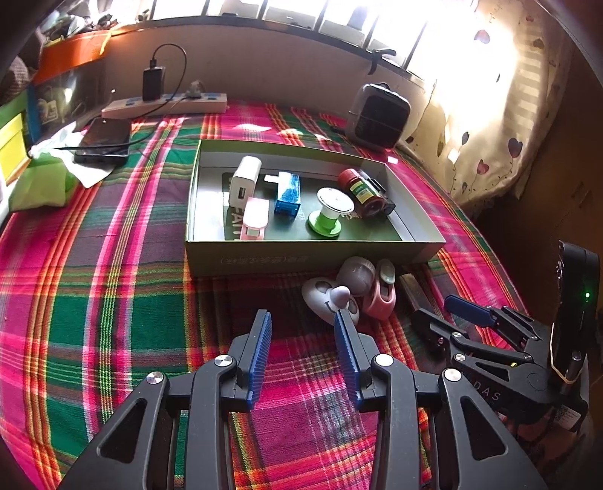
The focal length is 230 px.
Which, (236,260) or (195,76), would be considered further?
(195,76)

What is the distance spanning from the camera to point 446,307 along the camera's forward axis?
20.1cm

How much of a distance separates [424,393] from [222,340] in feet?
0.371

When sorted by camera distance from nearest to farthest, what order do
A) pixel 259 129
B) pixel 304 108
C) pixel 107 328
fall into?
pixel 107 328 < pixel 259 129 < pixel 304 108

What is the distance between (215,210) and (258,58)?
1.578 feet

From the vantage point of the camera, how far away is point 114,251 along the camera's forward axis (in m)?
0.139

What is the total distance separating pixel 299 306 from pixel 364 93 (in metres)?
0.412

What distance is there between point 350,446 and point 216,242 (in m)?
0.149

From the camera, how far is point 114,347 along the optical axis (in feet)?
0.330

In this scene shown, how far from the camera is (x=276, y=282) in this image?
0.168 meters

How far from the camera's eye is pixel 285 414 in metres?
0.111

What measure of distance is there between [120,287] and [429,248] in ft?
0.889

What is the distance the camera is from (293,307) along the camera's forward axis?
0.160m

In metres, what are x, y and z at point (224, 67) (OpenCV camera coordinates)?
(-0.183, -0.452, 0.395)

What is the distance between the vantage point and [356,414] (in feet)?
0.392

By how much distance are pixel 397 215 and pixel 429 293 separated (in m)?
0.115

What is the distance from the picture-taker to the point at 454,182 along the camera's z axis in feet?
1.787

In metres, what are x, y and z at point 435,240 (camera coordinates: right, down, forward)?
(0.150, -0.018, 0.228)

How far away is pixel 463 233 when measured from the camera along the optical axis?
33.1 centimetres

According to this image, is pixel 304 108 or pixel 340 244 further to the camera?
pixel 304 108

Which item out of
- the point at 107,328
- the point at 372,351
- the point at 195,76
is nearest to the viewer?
the point at 372,351

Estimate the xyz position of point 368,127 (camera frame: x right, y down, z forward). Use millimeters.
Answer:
(133, -253, 392)

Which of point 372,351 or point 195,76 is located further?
point 195,76
